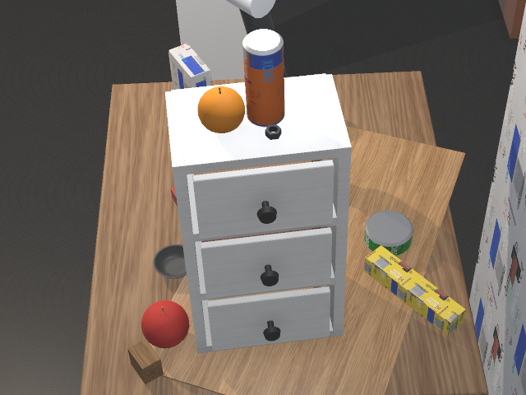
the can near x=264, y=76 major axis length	0.14m
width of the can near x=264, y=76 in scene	0.05m
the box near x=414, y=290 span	0.20m
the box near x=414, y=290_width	0.05m
